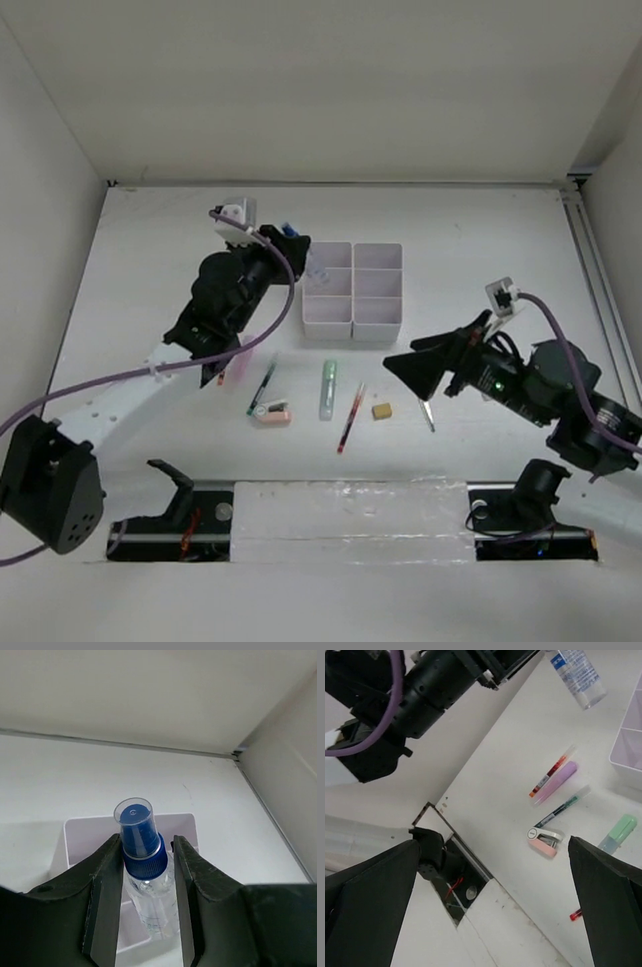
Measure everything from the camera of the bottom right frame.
Q1. What's the left-right separation from the fingertips to the stapler near (x=544, y=841)? No need to be exact. Say it as you would aloud.
A1. right by eight centimetres

Q2. Along the gripper's pointing direction, would the stapler near (x=544, y=841) lie beyond a 40 centimetres advance?
A2. no

